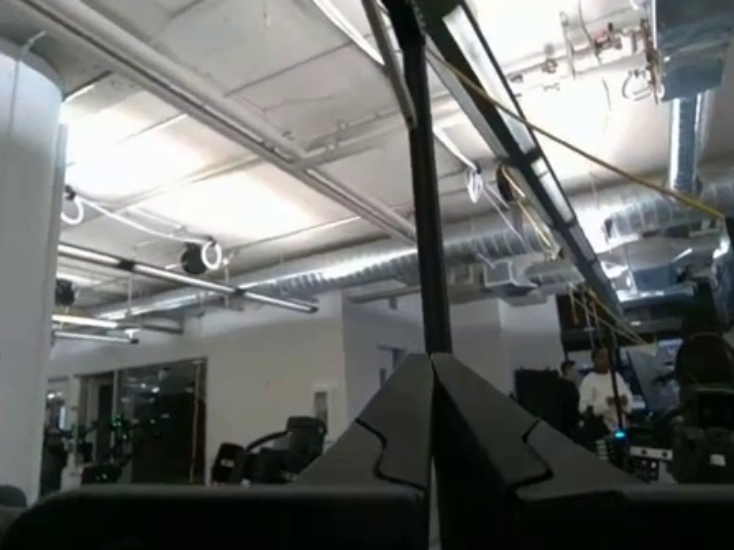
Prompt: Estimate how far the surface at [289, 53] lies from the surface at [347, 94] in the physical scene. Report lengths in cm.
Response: around 47.2 centimetres

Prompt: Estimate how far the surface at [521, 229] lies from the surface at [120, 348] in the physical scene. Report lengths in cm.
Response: around 444.7 centimetres

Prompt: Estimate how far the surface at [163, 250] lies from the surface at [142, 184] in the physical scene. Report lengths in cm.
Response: around 115.6 centimetres

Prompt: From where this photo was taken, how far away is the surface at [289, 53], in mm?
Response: around 2882 millimetres

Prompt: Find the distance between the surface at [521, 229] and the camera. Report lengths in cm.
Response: around 480.3 centimetres

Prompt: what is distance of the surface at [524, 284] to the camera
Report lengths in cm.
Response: around 538.7 centimetres

